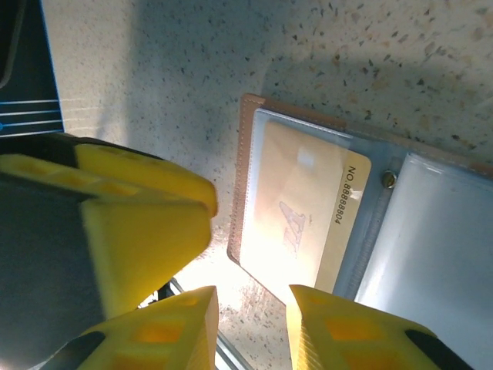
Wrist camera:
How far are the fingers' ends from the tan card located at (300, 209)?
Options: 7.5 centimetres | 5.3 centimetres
5.3 centimetres
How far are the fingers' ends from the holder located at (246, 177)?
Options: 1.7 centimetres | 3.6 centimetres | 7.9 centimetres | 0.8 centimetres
7.9 centimetres
